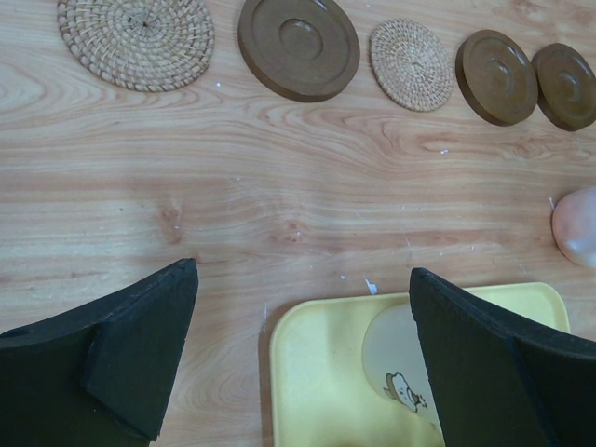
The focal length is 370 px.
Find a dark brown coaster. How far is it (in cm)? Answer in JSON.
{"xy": [299, 46], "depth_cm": 31.3}
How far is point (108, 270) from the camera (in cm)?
23.8
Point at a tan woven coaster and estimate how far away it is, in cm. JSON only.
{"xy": [143, 46], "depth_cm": 26.8}
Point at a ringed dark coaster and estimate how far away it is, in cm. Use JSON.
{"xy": [563, 74], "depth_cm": 43.9}
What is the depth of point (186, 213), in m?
0.263
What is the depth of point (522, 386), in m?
0.071
